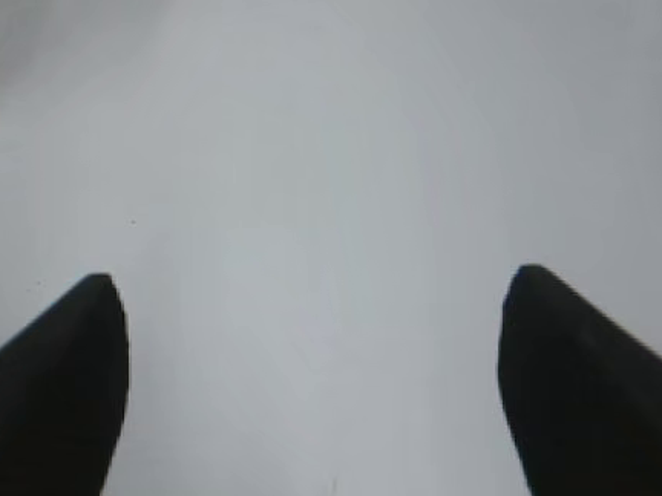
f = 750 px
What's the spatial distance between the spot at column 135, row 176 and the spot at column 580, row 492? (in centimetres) Between the spot at column 135, row 176 and the spot at column 580, row 492, the distance is 35.0 centimetres.
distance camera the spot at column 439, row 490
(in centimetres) The spot at column 439, row 490 appears at a camera distance of 32.5 centimetres.
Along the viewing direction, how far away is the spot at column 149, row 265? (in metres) From the viewpoint of this photo, the spot at column 149, row 265 is 0.384 metres away.
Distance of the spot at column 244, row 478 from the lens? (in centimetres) The spot at column 244, row 478 is at a depth of 33.2 centimetres.
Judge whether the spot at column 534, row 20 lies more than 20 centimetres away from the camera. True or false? True
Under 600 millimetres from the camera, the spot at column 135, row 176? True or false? True
